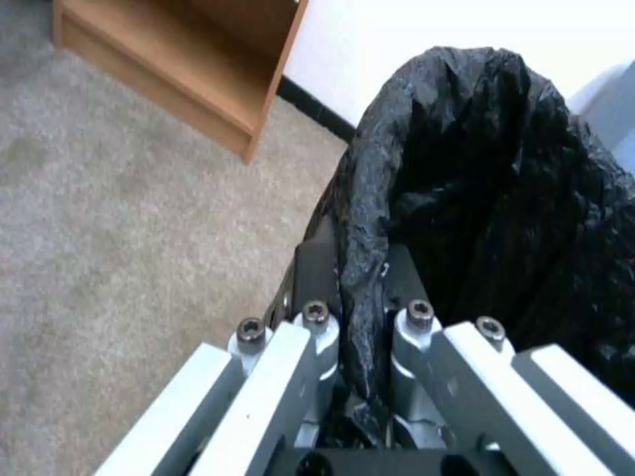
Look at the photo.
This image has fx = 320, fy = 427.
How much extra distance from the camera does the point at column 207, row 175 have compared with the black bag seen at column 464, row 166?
0.433m
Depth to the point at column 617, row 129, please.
0.834m
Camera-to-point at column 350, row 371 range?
0.089m
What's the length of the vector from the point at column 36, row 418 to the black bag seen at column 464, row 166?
0.426m
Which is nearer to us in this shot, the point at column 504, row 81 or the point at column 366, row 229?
The point at column 366, row 229
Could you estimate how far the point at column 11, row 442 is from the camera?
0.301m
